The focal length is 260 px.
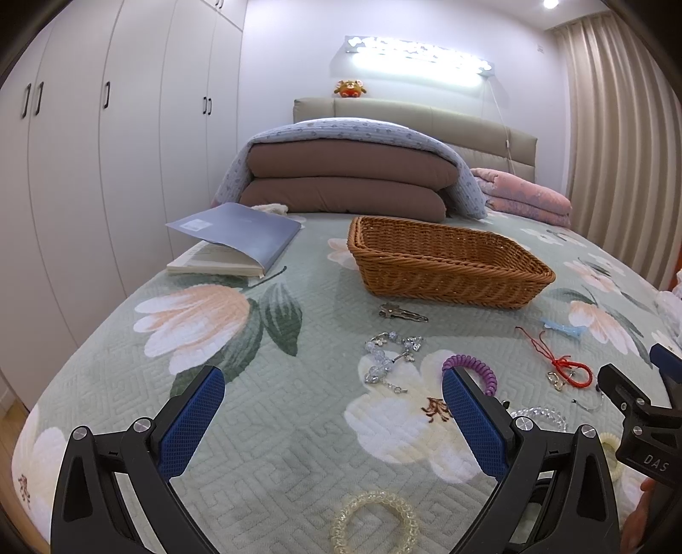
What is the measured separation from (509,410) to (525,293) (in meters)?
0.18

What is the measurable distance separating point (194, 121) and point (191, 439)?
68.61 inches

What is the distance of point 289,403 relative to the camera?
0.18 m

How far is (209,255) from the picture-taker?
39.9 centimetres

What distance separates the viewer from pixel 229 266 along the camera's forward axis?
363mm

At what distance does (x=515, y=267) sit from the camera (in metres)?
0.35

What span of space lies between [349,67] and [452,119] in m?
0.86

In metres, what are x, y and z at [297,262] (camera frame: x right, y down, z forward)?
(-0.061, -0.046, 0.413)

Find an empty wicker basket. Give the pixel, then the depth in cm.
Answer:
[447, 266], 26.1 cm

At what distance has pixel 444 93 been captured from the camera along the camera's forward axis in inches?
57.14

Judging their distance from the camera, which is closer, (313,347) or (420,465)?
(420,465)

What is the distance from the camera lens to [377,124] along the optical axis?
648mm

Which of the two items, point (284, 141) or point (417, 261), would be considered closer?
point (417, 261)

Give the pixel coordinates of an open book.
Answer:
(232,247)

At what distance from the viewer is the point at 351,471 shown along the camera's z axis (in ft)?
0.45

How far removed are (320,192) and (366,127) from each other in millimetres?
237

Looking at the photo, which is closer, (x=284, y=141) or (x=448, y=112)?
(x=284, y=141)

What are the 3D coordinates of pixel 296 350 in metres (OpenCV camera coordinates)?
(-0.036, 0.054, 0.235)

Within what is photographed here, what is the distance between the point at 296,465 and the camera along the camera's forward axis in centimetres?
13.8
